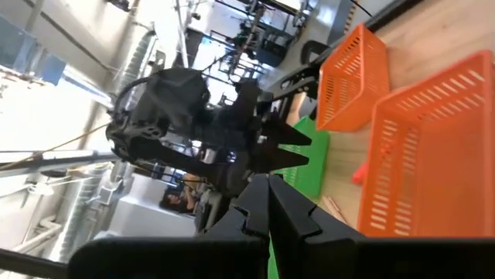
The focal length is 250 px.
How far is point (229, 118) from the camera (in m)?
0.341
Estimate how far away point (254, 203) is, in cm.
7.7
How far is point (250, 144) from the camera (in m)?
0.342
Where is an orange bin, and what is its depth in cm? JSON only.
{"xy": [353, 86], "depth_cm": 45.3}
